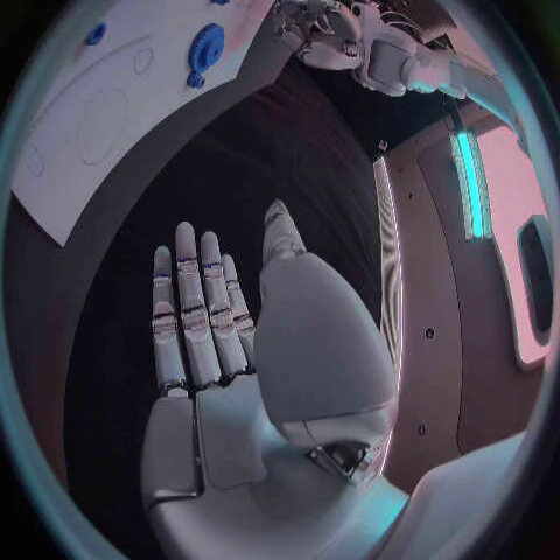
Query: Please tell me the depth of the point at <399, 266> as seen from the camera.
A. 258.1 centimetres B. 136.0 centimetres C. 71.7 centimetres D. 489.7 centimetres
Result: B
